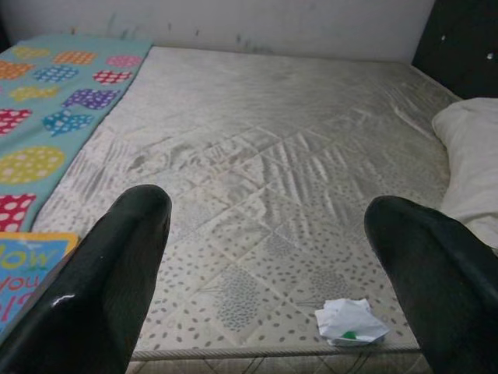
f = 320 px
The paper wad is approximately 8.4 centimeters in width.
